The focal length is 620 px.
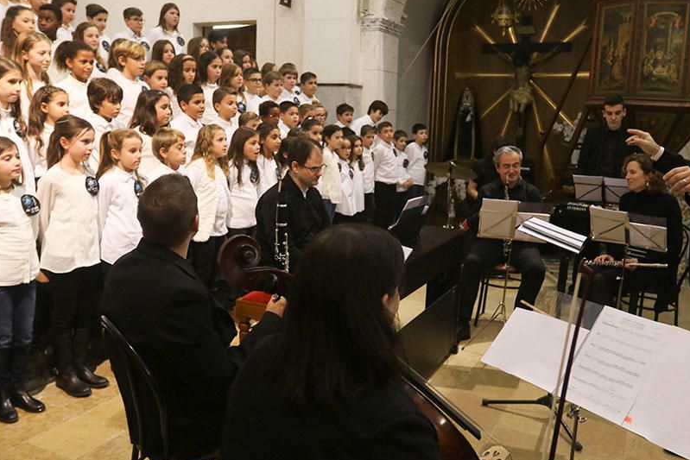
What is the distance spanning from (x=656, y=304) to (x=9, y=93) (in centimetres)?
453

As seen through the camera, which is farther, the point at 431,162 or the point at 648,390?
the point at 431,162

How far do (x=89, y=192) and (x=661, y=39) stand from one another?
5.29m

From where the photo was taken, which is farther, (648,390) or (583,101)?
(583,101)

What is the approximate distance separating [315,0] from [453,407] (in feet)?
26.7

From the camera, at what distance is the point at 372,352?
1.18 metres

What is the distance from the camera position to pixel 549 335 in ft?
7.57

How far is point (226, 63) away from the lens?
21.8 feet

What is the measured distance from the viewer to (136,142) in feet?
12.4

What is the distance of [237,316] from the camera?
305 centimetres

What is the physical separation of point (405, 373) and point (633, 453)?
8.66 feet

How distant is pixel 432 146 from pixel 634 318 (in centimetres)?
890

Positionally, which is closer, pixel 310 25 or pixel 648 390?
pixel 648 390

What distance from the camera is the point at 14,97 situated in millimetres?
3793

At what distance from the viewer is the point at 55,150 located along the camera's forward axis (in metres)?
3.62

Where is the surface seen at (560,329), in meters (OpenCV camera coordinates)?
(0.82, 0.37, 2.31)

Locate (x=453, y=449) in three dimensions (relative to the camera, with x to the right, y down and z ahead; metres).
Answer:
(0.29, 0.57, 1.62)

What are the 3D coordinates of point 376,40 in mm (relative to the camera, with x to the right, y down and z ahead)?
(455, -2697, 8684)

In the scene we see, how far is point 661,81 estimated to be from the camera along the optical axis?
5855 mm

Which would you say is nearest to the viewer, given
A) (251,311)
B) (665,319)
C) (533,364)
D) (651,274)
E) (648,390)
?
(648,390)

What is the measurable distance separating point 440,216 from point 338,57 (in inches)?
124

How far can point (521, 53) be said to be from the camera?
9909 mm

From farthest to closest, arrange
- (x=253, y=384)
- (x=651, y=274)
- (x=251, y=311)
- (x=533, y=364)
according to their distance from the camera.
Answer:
(x=651, y=274) > (x=251, y=311) > (x=533, y=364) > (x=253, y=384)
